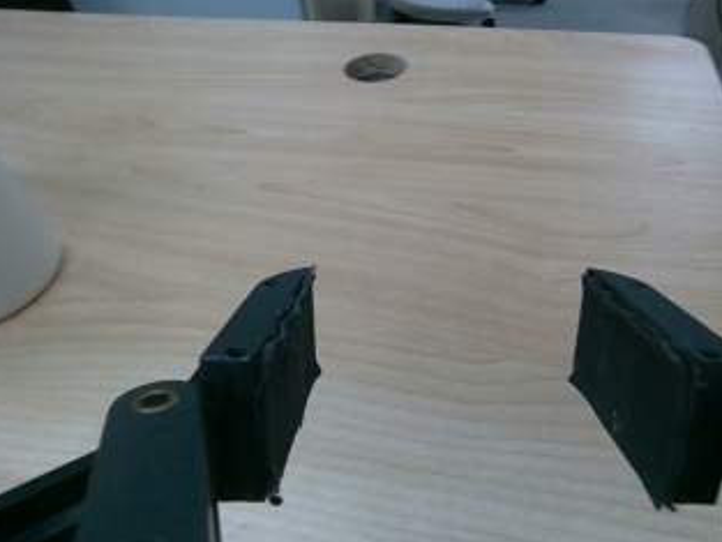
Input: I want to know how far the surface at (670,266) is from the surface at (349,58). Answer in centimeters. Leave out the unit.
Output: 29.1
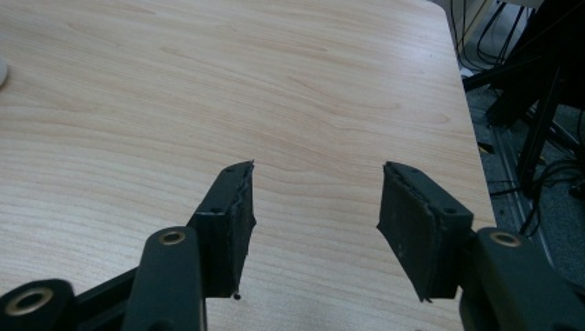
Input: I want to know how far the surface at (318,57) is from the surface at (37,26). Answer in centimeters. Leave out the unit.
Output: 24.9
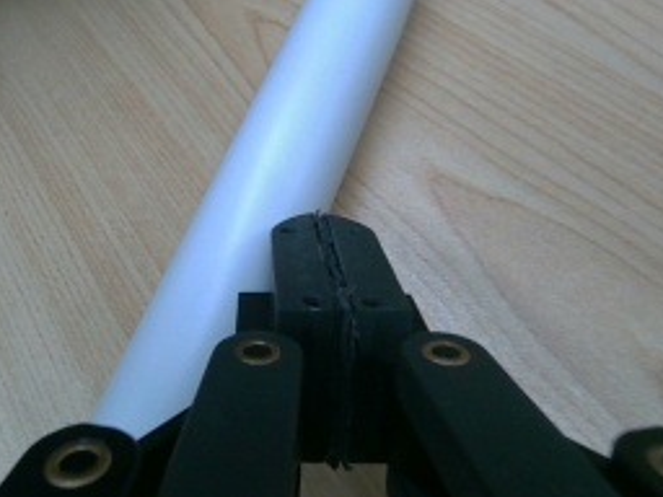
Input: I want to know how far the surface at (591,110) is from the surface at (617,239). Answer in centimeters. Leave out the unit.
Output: 3.2
